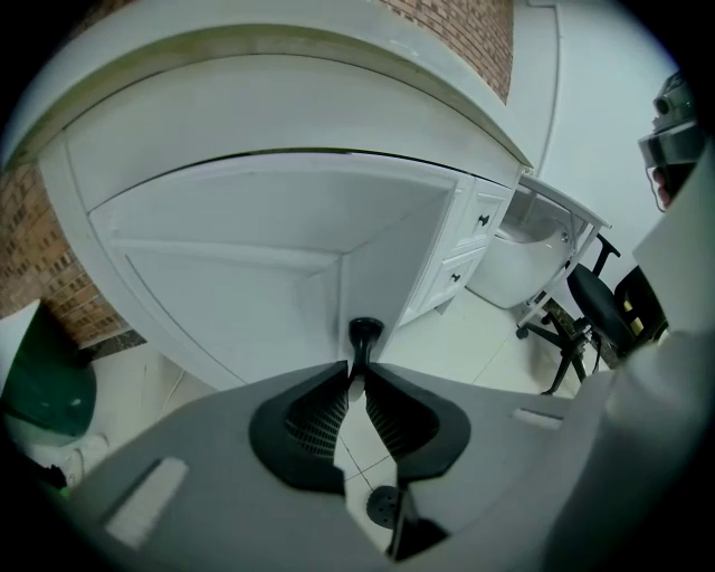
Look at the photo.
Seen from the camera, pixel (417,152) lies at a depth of 0.189 m.
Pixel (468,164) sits 0.244 m from the camera.
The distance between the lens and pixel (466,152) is 0.221 m.
